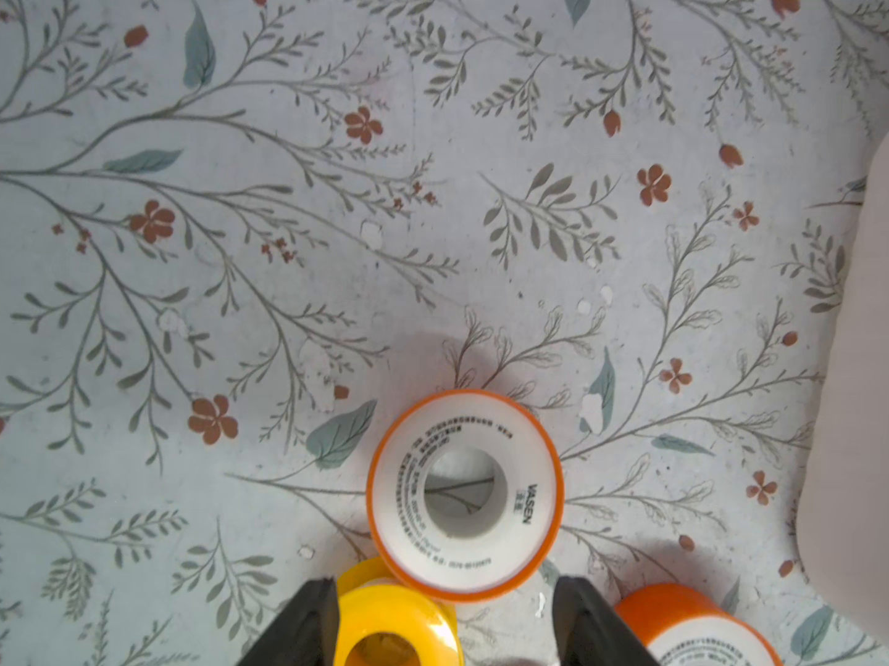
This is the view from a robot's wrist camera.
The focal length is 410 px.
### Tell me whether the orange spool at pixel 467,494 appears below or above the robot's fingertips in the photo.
Above

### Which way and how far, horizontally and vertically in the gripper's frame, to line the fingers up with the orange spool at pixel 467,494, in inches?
0.1 in right, 1.3 in down

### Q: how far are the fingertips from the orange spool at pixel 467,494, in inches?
Roughly 3.0 in

